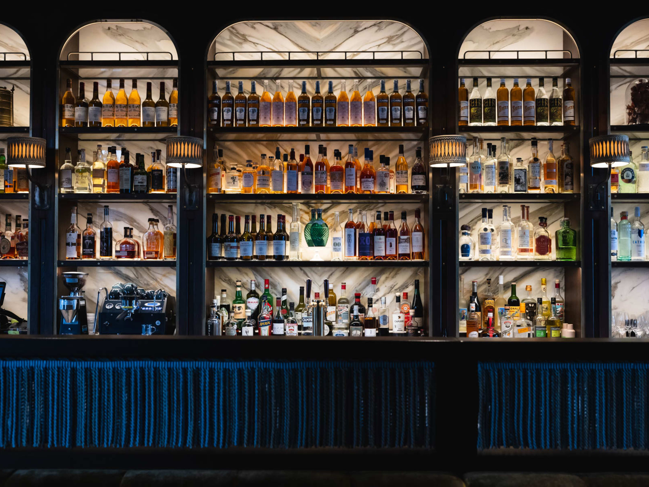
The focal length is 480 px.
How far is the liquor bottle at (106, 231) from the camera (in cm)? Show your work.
Edge pixels: (106, 205), (106, 258)
Real size ≈ 32.2 cm
Size in pixels = 258 − 205 = 53 px
Distance from the camera = focal length × real size / size in pixels = 480 × 32.2 / 53 = 291.6 cm
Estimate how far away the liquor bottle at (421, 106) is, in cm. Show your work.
Edge pixels: (422, 79), (421, 126)
Real size ≈ 27.8 cm
Size in pixels = √((422 − 421)² + (126 − 79)²) = 47 px
Distance from the camera = focal length × real size / size in pixels = 480 × 27.8 / 47 = 283.9 cm
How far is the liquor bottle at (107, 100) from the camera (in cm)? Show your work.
Edge pixels: (108, 78), (108, 127)
Real size ≈ 28.9 cm
Size in pixels = 127 − 78 = 49 px
Distance from the camera = focal length × real size / size in pixels = 480 × 28.9 / 49 = 283.1 cm
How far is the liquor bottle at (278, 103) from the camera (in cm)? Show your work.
Edge pixels: (278, 79), (278, 126)
Real size ≈ 27.5 cm
Size in pixels = 126 − 79 = 47 px
Distance from the camera = focal length × real size / size in pixels = 480 × 27.5 / 47 = 280.9 cm
